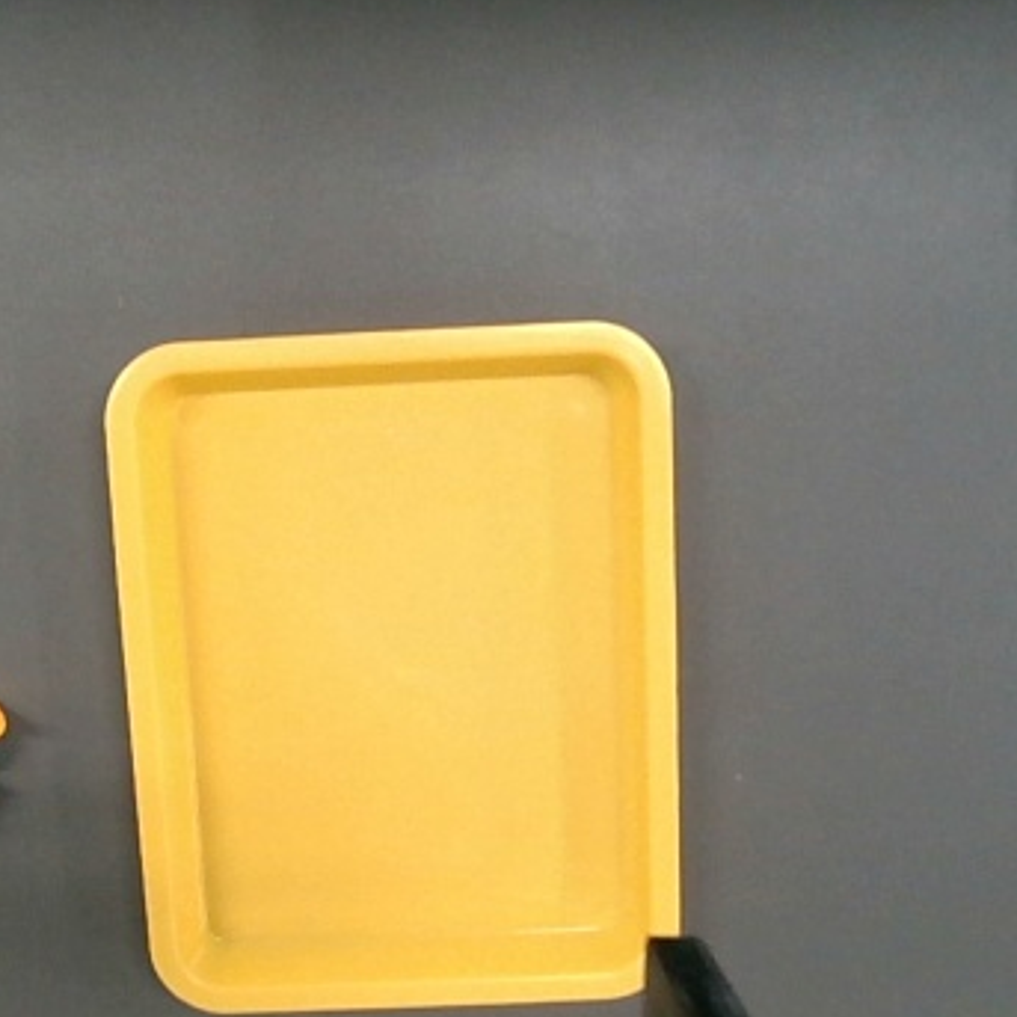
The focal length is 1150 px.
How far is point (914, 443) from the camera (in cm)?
56.1
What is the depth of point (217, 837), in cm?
59.7
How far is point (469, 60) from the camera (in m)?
0.54
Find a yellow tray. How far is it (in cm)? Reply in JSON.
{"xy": [398, 662], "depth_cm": 58.1}
